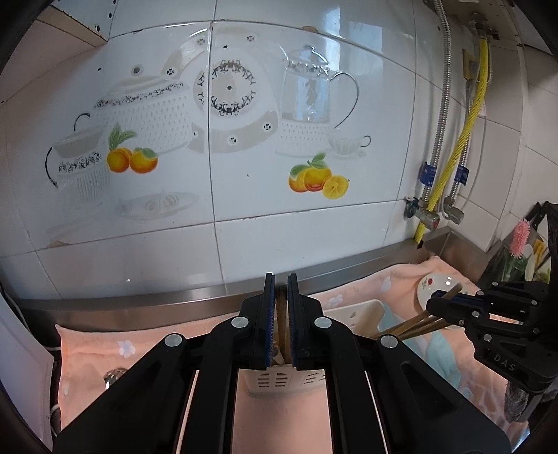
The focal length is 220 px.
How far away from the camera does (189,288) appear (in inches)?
11.90

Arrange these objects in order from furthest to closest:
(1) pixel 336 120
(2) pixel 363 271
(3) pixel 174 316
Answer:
(2) pixel 363 271 > (3) pixel 174 316 > (1) pixel 336 120

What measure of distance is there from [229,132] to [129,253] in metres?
0.207

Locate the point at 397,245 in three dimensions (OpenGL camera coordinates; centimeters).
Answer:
(26.2, -4.5, -43.3)

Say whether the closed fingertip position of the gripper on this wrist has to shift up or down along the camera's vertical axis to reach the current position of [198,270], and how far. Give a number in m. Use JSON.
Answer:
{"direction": "down", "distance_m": 0.031}

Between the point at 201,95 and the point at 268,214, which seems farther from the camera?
the point at 268,214

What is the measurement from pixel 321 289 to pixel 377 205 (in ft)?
0.598

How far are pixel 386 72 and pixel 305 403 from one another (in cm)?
52.1

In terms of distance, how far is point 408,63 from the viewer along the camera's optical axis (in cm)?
23.4

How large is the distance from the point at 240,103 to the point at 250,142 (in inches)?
1.88

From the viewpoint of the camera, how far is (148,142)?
0.189 meters

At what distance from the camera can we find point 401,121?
287 millimetres

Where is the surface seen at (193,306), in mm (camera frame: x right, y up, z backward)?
(-132, -122, -289)

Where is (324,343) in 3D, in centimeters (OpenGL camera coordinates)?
(1.6, -4.4, -7.1)

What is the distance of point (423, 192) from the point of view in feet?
1.157

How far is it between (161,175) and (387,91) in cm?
33.6

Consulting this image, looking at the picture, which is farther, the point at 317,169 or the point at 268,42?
the point at 317,169

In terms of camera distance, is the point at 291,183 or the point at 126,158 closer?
the point at 126,158

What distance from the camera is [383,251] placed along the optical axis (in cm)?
41.4

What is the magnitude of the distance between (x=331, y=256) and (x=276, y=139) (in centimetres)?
22.9

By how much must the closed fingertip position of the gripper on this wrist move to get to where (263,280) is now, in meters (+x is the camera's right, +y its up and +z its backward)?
(-0.028, -0.052, -0.202)

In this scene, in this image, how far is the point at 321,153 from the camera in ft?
0.890

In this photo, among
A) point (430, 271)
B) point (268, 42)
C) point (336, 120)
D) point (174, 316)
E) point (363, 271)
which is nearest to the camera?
point (268, 42)

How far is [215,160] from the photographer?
0.228 metres

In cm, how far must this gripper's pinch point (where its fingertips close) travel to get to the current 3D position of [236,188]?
15.8

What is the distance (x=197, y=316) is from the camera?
298mm

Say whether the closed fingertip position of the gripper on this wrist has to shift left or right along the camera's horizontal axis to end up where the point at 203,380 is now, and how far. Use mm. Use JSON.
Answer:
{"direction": "left", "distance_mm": 22}
